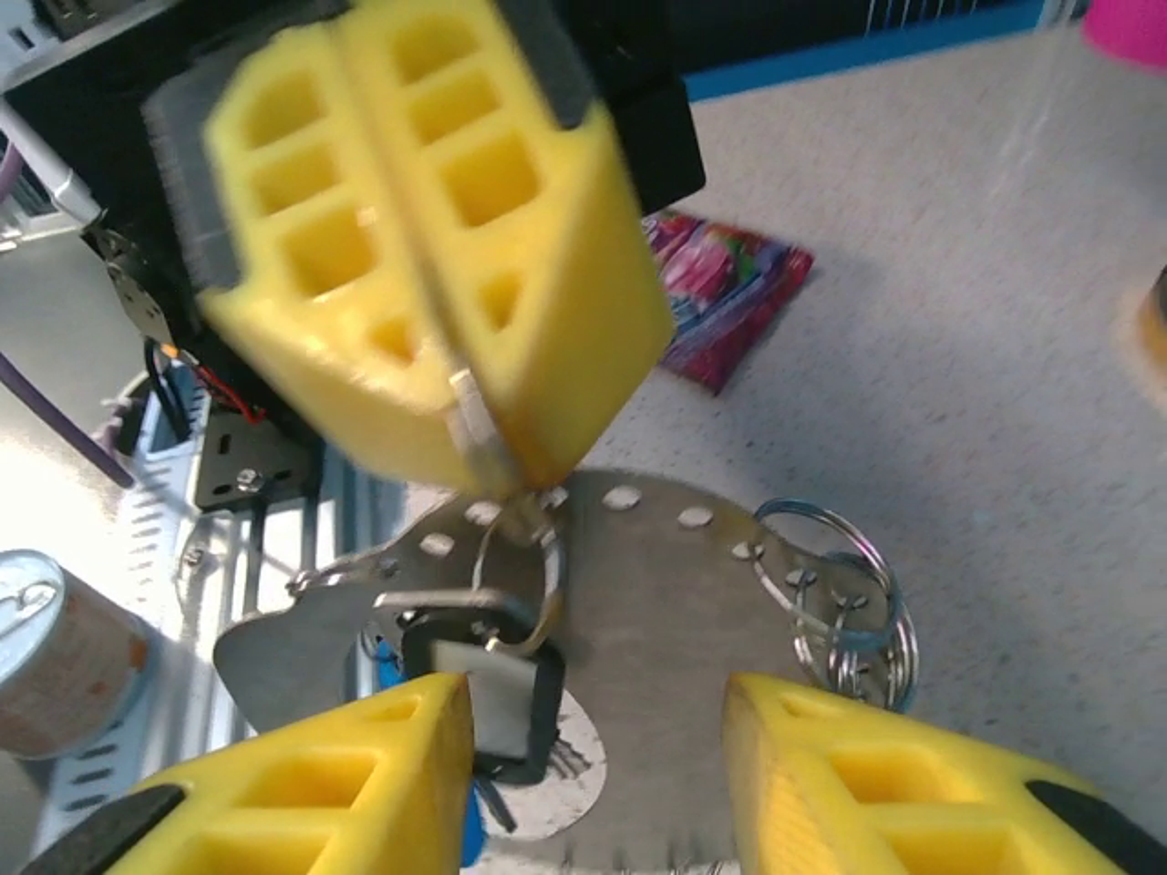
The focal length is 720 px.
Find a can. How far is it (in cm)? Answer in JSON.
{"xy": [75, 651], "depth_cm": 30.0}
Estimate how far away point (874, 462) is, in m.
0.37
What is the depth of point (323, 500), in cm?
40.0
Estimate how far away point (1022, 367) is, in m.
0.40
